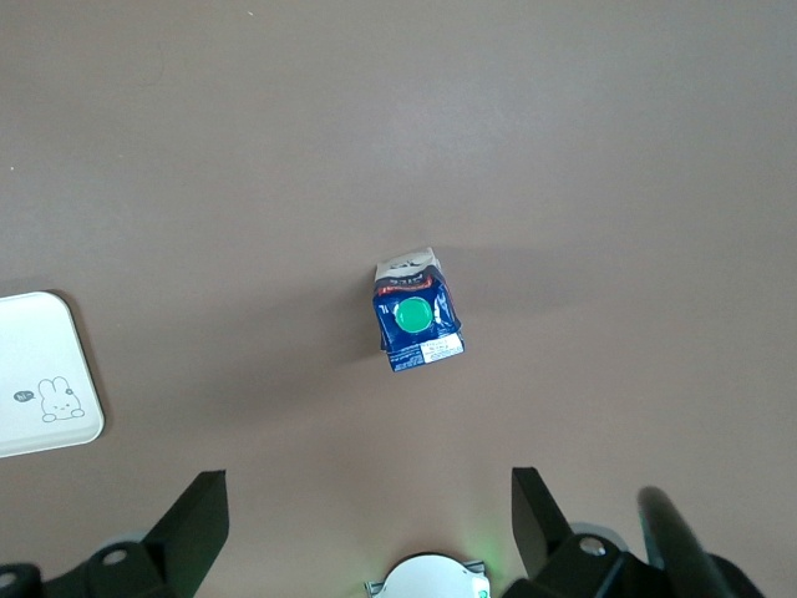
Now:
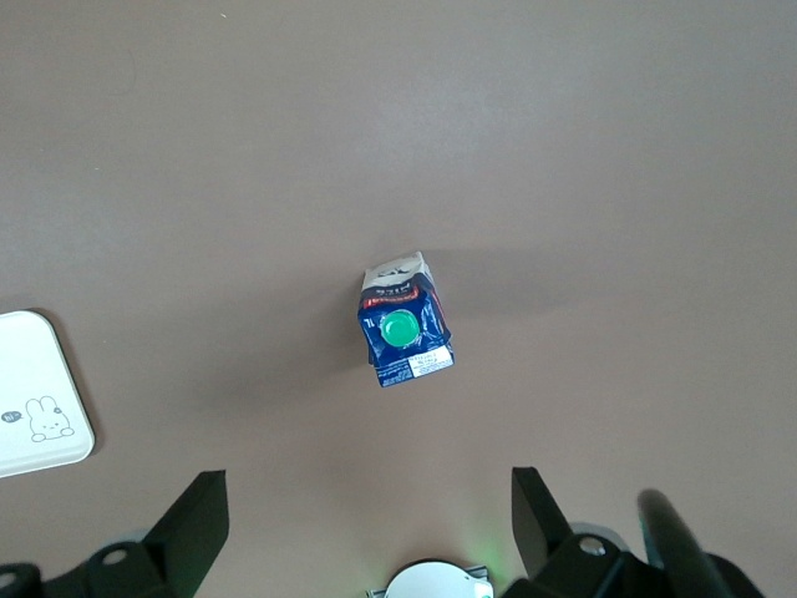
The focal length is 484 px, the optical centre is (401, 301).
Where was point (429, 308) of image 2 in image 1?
[442, 296]
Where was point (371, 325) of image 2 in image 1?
[386, 311]
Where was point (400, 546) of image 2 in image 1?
[400, 538]
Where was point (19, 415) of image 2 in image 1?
[31, 395]
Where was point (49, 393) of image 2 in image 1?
[62, 373]
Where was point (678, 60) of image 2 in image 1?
[684, 72]
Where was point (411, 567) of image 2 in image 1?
[409, 560]
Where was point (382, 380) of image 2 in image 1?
[395, 365]
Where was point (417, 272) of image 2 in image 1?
[429, 264]
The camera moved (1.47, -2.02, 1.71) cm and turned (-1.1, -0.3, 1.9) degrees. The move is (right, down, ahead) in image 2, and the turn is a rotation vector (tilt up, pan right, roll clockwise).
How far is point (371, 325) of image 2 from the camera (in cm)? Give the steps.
Match in image 1: (386, 311)
Lens distortion: small
Corrected for the turn = (386, 311) rotated by (1.1, 0.3, -1.9) degrees = (389, 302)
Disparity in y = 302 - 325 = -23 px
Pixels from centre = 302 - 301 = 1 px
Depth = (focal length * move down - pixels from centre * move ahead) / disparity = (484 * (-2.02) - 1 * 1.71) / (-23) = (-977.68 - 1.71) / (-23) = -979.39 / (-23) = 42.6 cm
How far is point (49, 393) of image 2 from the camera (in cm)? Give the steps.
Match in image 1: (62, 373)
Lens distortion: small
Corrected for the turn = (62, 373) rotated by (1.1, 0.3, -1.9) degrees = (69, 374)
Disparity in x = 69 - 49 = 20 px
Pixels from centre = 69 - 401 = -332 px
Depth = (focal length * move right - pixels from centre * move ahead) / disparity = (484 * 1.47 - (-332) * 1.71) / 20 = (711.48 - (-567.72)) / 20 = 1279.2 / 20 = 64.0 cm
